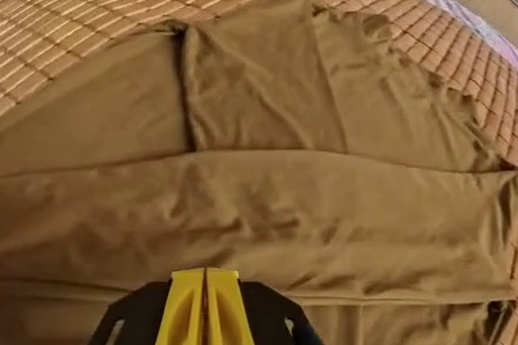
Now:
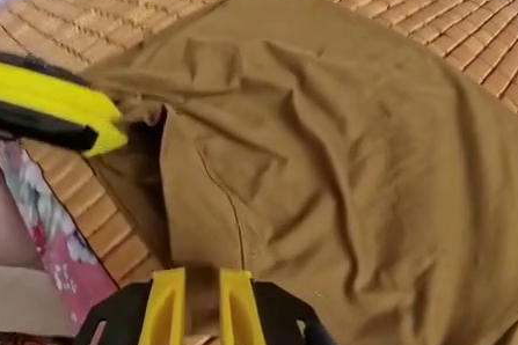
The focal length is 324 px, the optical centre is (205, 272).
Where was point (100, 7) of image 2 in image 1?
[15, 16]
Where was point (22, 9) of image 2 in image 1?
out of view
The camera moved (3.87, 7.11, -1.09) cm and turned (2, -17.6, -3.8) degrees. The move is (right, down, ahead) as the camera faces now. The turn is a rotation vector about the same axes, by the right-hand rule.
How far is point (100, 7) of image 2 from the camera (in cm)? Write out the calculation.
In image 1: (15, 16)
Lens distortion: too large to triangulate
Depth ≈ 41.3 cm
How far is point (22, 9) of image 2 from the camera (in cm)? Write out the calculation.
In image 1: out of view, so can't triangulate
Depth ≈ 53.2 cm
